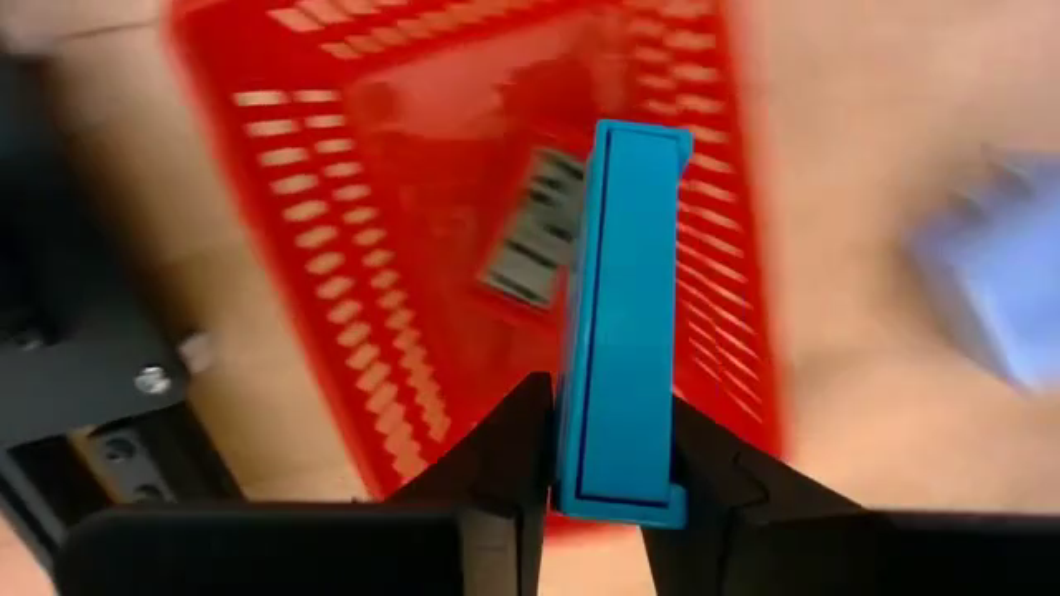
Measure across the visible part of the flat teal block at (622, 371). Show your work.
Real span ≈ 5.6 cm
Endpoints: (620, 521), (626, 122)
Span in the image = sqrt((626 - 620)^2 + (521 - 122)^2) = 399 px
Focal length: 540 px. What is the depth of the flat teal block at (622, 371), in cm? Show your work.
Depth = focal length * real span / span in the image = 540 * 5.6 / 399 = 7.6 cm
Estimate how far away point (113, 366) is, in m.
0.171
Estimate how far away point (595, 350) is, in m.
0.071
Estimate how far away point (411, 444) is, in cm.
16.9
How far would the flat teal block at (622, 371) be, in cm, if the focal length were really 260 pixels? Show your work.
Depth = focal length * real span / span in the image = 260 * 5.6 / 399 = 3.6 cm
